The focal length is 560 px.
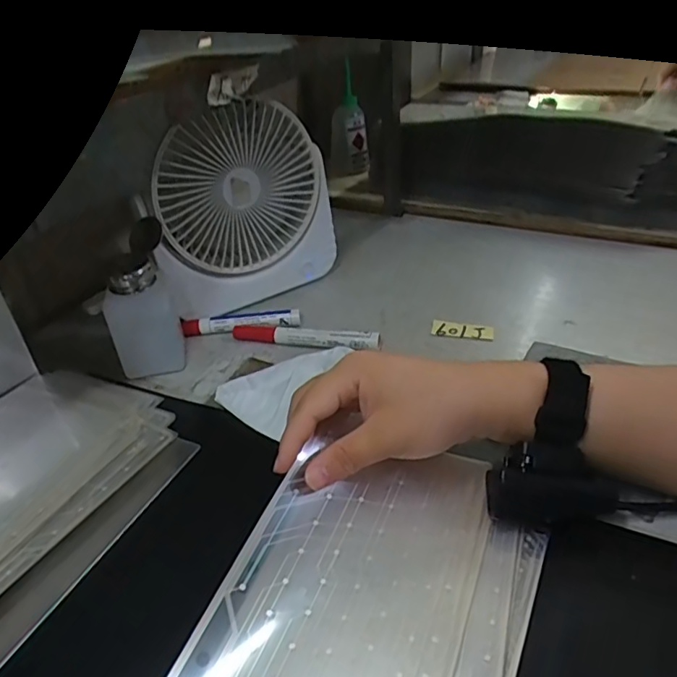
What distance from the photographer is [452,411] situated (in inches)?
13.12

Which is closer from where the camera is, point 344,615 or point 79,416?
point 344,615

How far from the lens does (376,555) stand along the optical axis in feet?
1.065

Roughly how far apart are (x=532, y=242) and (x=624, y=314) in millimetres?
162

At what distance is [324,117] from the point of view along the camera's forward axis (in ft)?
3.019

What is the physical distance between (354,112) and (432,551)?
2.379 ft

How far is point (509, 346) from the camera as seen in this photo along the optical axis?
0.506 meters

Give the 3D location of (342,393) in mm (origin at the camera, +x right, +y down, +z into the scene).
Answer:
(2, 34, 342)

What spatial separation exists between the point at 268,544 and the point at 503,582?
0.134 metres

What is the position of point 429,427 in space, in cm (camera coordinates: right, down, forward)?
(5.5, 5.3, 33.4)

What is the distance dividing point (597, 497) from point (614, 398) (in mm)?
60

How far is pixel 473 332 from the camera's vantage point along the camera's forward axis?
1.710 feet

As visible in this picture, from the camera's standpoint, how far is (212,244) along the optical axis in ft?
1.789

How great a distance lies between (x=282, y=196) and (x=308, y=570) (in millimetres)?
370

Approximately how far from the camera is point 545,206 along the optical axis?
29.25 inches

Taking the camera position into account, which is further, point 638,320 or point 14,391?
point 638,320

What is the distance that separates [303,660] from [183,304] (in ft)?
1.176

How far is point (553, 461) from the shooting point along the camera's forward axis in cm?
32.7

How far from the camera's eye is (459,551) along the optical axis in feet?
1.065

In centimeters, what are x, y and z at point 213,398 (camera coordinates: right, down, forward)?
(-10.6, 5.1, 47.1)

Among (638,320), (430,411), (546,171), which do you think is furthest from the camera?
(546,171)

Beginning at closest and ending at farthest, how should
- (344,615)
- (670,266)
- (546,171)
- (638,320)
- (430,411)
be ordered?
(344,615) → (430,411) → (638,320) → (670,266) → (546,171)
